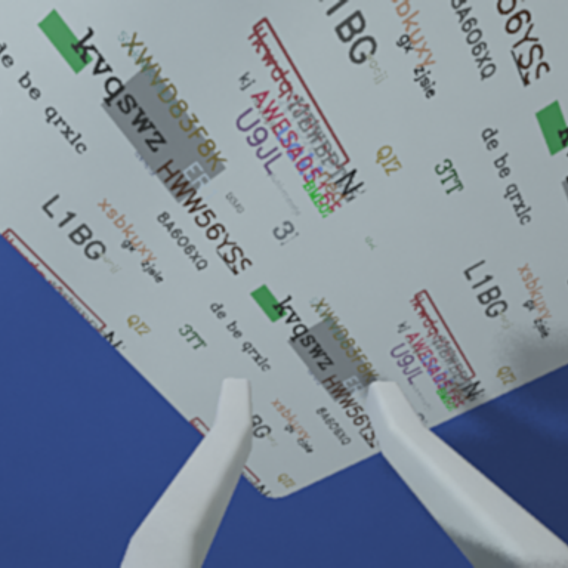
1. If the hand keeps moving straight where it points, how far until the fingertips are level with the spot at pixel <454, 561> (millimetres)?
115
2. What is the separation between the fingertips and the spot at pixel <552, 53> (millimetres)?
193
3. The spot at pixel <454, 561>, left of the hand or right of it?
right
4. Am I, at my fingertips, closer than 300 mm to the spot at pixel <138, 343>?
yes
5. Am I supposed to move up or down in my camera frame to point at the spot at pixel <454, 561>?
down
